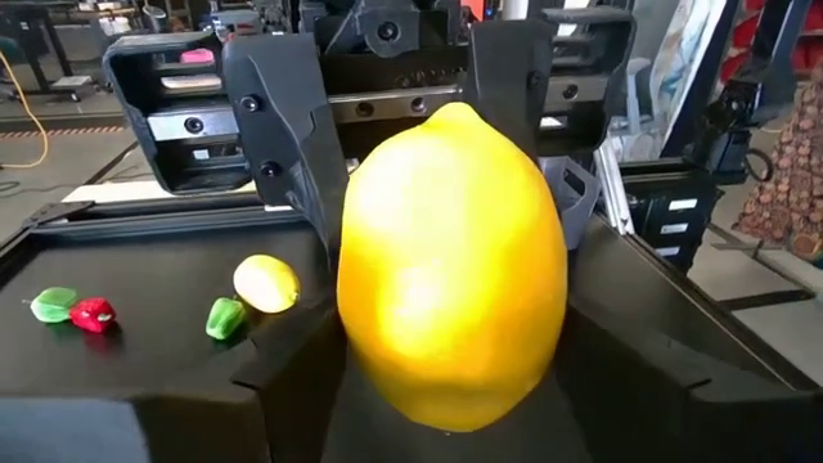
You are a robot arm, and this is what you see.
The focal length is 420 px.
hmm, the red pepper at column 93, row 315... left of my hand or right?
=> left
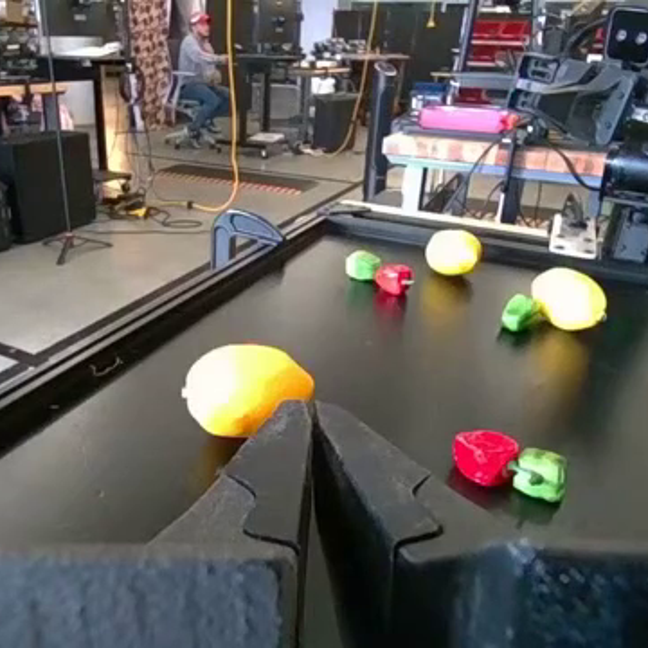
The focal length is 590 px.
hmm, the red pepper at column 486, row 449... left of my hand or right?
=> right
